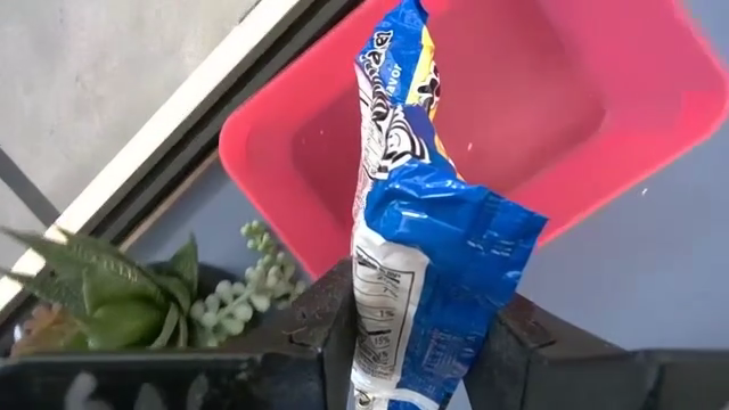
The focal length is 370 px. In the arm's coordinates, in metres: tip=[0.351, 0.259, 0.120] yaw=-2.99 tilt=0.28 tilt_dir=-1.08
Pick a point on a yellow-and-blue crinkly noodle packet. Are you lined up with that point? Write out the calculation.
Yellow-and-blue crinkly noodle packet: at (424, 232)
Spot straight below the gripper: (401, 272)
Offset right in the picture ≈ 0.004 m
Offset up in the picture ≈ 0.019 m
Picture right, in the arm's axes = (cos(yaw), sin(yaw)) = (cos(-2.99), sin(-2.99)) = (-0.989, -0.151)
Picture up, in the arm's axes = (-sin(yaw), cos(yaw)) = (0.151, -0.989)
Move = offset right × picture right + offset up × picture up = 0.004 × (-0.989, -0.151) + 0.019 × (0.151, -0.989) = (-0.001, -0.019) m
Target = tip + move = (0.351, 0.259) + (-0.001, -0.019) = (0.350, 0.240) m
Distance to move = √((-0.001)² + (-0.019)²) = 0.019 m
Lined up (within 0.02 m)? 0.019 < 0.02, so yes
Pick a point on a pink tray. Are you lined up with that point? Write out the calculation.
Pink tray: at (592, 103)
Spot straight below the gripper: (401, 272)
Offset right in the picture ≈ 0.104 m
Offset up in the picture ≈ 0.068 m
Picture right, in the arm's axes = (cos(yaw), sin(yaw)) = (cos(-2.99), sin(-2.99)) = (-0.989, -0.151)
Picture up, in the arm's axes = (-sin(yaw), cos(yaw)) = (0.151, -0.989)
Move = offset right × picture right + offset up × picture up = 0.104 × (-0.989, -0.151) + 0.068 × (0.151, -0.989) = (-0.093, -0.083) m
Target = tip + move = (0.351, 0.259) + (-0.093, -0.083) = (0.258, 0.176) m
Distance to move = √((-0.093)² + (-0.083)²) = 0.125 m
Lined up (within 0.02 m)? 0.125 ≥ 0.02, so no
